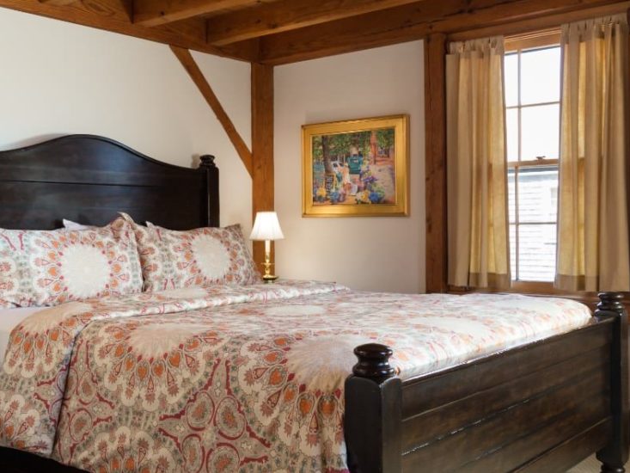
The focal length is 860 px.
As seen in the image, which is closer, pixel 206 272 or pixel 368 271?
pixel 206 272

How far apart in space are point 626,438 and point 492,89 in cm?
200

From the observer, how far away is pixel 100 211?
454 centimetres

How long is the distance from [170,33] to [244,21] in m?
0.45

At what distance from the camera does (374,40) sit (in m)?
5.22

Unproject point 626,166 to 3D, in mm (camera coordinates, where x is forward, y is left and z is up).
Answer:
(4459, -1518, 344)

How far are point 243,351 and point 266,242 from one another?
2.83 m

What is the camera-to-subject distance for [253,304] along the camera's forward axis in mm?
3665

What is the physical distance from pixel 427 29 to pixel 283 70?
1130mm

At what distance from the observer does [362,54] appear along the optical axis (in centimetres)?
534

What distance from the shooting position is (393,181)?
524cm

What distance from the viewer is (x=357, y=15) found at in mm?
5011

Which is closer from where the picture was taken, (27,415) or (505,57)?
(27,415)

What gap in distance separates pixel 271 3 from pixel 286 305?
83.1 inches

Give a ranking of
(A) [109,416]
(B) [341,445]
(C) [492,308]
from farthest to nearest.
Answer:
1. (C) [492,308]
2. (A) [109,416]
3. (B) [341,445]

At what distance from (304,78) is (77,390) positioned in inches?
127

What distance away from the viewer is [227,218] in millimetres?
5489

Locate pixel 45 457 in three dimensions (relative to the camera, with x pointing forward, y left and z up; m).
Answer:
(2.93, 0.95, -0.78)

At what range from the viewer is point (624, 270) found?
4.42 meters

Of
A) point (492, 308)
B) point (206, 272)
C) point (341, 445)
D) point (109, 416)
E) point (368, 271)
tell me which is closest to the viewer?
point (341, 445)

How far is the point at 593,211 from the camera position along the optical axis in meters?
4.50

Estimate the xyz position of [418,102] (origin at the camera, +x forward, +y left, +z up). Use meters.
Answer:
(5.13, -0.60, 0.78)

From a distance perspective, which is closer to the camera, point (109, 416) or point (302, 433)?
point (302, 433)
